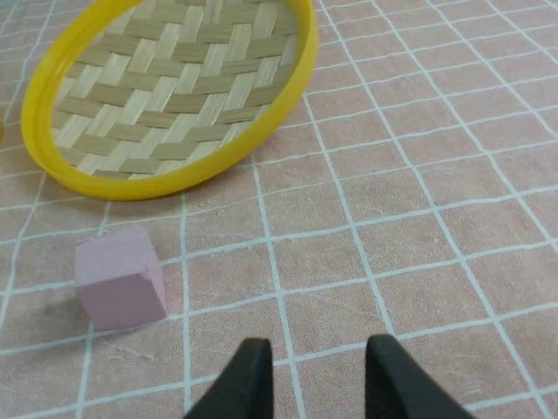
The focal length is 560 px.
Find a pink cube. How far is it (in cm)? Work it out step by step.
Pixel: (119, 279)
Endpoints: (107, 234), (131, 327)
Span in the image = √((131 − 107)² + (327 − 234)²) = 96 px
Actual span ≈ 4.8 cm
Depth = focal length × actual span / span in the image = 560 × 4.8 / 96 = 28.0 cm
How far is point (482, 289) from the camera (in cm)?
27.6
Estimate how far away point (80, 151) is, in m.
0.399
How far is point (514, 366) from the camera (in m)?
0.243
